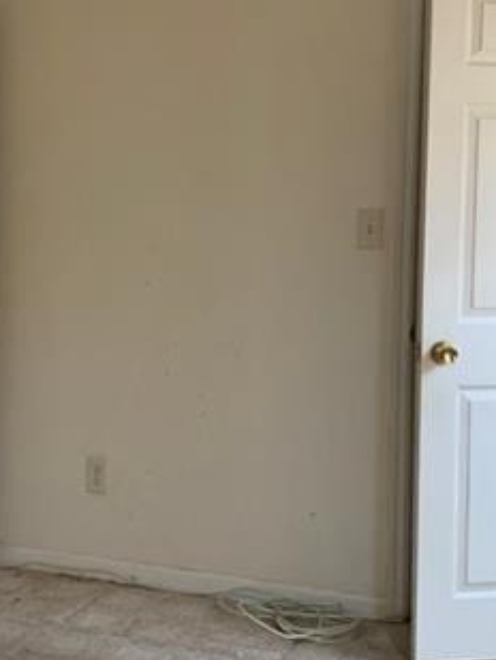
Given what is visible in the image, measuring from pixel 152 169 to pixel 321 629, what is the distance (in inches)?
64.1

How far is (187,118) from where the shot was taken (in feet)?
13.0

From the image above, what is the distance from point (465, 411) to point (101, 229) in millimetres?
1424

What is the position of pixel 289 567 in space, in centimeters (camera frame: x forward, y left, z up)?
(401, -14, -80)

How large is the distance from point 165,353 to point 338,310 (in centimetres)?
63

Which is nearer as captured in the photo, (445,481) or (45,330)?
(445,481)

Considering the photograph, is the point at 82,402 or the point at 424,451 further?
the point at 82,402

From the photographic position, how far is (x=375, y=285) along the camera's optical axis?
3829 millimetres

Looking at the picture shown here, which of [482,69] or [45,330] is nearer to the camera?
[482,69]

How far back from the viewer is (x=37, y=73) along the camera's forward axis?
4.14 meters

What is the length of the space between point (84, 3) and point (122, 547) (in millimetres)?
1934

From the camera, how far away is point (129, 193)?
4.07 metres

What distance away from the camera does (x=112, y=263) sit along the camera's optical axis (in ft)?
13.5

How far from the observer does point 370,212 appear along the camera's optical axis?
381 cm

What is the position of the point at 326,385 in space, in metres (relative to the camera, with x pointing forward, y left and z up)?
(3.91, -0.25, -0.18)

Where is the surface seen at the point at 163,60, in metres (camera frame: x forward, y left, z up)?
(3.98, 0.29, 0.92)

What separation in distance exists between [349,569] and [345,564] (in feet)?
0.06

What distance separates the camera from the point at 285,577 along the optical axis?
4015mm

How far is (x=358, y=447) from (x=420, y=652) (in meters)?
0.69

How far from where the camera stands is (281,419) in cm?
397

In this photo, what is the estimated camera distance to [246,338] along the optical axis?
3.98 metres
